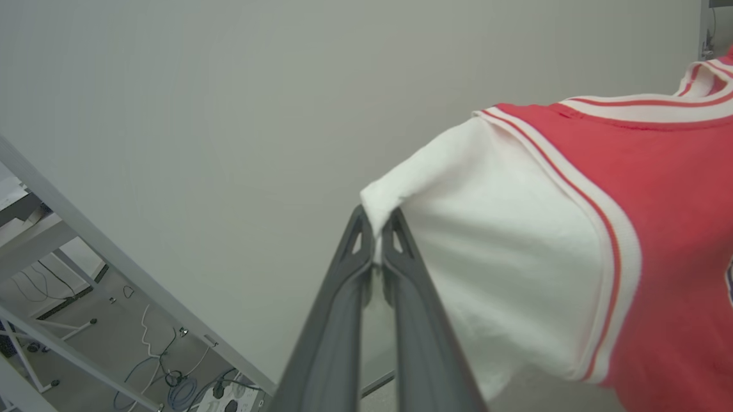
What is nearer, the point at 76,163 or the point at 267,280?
the point at 76,163

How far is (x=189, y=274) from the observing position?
50.5cm

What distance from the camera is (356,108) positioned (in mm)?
457

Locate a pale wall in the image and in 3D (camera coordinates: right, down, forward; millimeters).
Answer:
(275, 68), at (-122, -185, 406)

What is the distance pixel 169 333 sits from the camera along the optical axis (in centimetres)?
148.5

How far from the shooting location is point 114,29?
33.7 cm

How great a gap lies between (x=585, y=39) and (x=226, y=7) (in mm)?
564

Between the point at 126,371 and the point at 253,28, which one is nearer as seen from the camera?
the point at 253,28

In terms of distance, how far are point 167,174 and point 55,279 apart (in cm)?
256.1

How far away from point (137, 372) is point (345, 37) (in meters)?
1.629

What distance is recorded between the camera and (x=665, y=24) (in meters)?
0.538

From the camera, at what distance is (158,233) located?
0.463 metres

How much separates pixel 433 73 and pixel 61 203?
1.794 ft

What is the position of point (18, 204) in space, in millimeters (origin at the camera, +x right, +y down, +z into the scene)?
(-570, -1, 475)

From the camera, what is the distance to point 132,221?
44.6cm

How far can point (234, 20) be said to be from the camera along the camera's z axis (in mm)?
368

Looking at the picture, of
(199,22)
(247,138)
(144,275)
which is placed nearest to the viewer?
(199,22)

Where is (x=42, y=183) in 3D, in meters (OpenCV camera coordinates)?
(-0.404, -0.028, 0.365)
